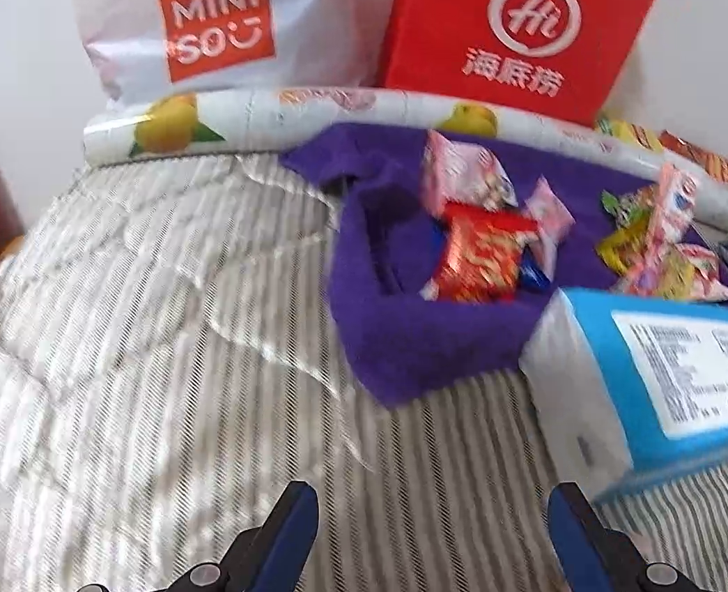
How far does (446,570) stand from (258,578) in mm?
105

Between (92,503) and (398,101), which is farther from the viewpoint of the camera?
(398,101)

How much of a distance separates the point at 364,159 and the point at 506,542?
235 mm

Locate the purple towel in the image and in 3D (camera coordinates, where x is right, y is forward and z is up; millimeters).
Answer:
(434, 342), at (31, 188, -20)

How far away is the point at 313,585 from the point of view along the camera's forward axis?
13.4 centimetres

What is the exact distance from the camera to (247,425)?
18.1 centimetres

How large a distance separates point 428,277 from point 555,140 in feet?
0.71

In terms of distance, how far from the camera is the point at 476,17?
12.48 inches

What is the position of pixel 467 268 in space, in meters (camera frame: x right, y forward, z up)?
(0.053, 0.219, 0.015)

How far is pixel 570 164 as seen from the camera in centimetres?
35.9

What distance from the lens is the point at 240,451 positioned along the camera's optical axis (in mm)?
172

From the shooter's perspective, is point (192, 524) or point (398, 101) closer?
point (192, 524)

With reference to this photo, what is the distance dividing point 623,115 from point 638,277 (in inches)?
16.20

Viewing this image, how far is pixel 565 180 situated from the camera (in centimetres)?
36.1

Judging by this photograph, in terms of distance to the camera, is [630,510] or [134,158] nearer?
[630,510]

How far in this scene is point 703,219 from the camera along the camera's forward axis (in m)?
0.42

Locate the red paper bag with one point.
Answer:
(521, 0)

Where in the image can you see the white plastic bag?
(211, 7)

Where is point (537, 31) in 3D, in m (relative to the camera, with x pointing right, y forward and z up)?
(0.143, 0.320, 0.256)

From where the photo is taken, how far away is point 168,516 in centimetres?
14.6
